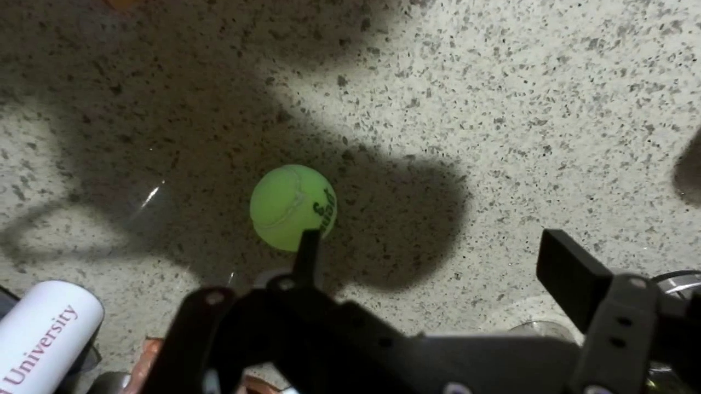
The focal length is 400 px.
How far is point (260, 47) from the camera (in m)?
0.284
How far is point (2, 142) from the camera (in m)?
0.323
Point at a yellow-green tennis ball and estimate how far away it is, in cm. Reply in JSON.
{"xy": [293, 197], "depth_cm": 28.6}
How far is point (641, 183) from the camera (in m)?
0.341
